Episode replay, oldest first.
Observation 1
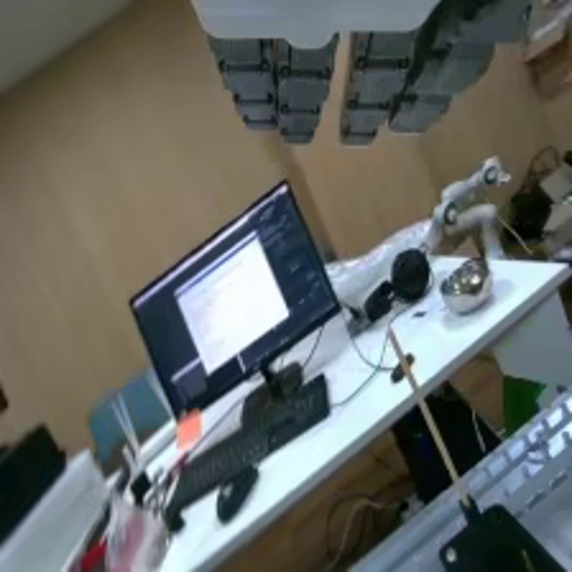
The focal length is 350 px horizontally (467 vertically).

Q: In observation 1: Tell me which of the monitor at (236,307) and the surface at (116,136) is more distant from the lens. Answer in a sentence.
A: I'd go with the surface at (116,136).
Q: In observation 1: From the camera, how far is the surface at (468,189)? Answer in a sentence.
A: That's 2.53 m.
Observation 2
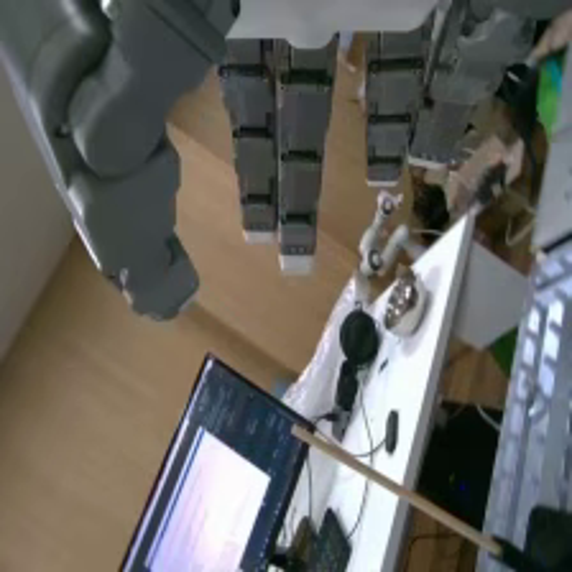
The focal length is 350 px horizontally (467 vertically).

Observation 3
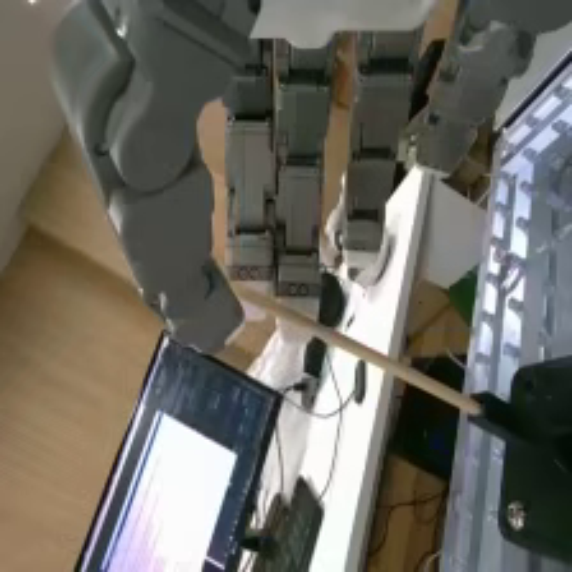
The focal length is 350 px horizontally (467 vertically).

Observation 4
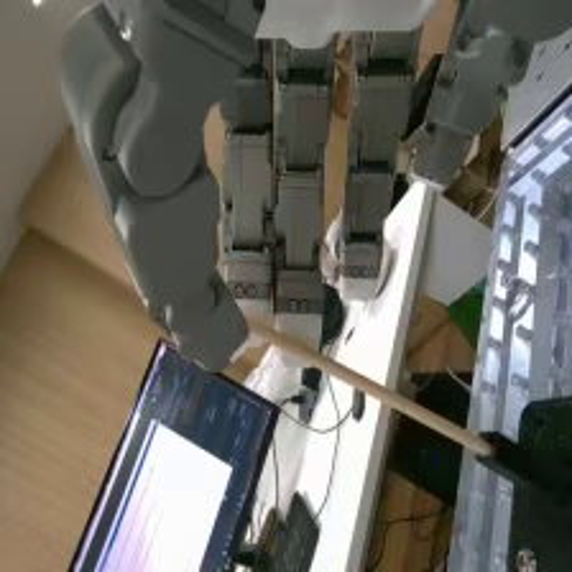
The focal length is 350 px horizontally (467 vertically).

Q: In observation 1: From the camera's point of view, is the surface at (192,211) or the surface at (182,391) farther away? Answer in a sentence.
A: The surface at (192,211) is further.
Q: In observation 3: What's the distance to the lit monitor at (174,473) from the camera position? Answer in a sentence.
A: Its depth is about 0.81 m.
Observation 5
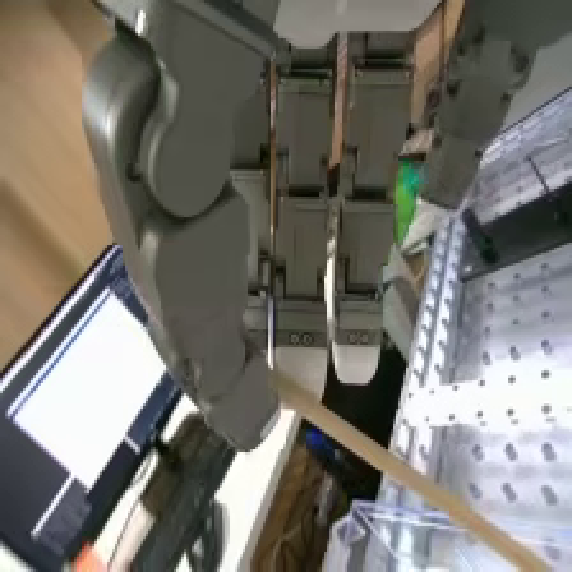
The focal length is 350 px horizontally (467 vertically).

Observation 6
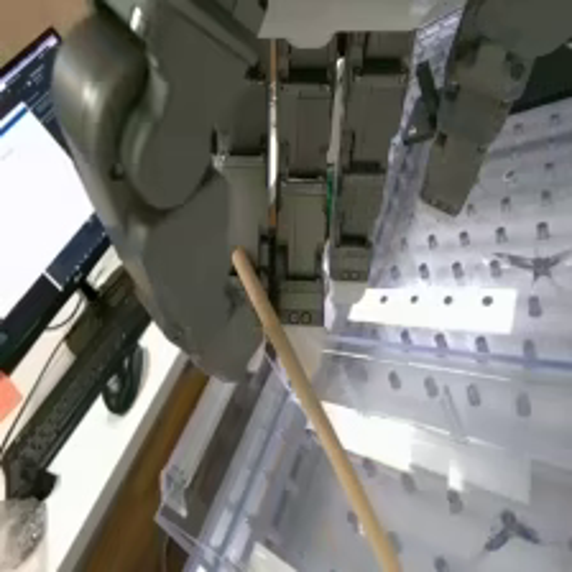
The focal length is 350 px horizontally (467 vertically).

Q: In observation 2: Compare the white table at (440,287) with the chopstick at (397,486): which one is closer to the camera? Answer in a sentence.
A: The chopstick is closer to the camera.
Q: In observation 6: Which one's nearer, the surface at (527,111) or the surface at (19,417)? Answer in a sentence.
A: The surface at (527,111) is in front.
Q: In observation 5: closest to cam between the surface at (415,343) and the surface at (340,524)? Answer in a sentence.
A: I'd say the surface at (340,524).
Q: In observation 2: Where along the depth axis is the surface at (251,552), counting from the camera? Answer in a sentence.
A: It's roughly 0.84 m from the lens.
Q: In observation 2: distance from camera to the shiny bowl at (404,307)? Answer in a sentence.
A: The depth is 0.74 m.
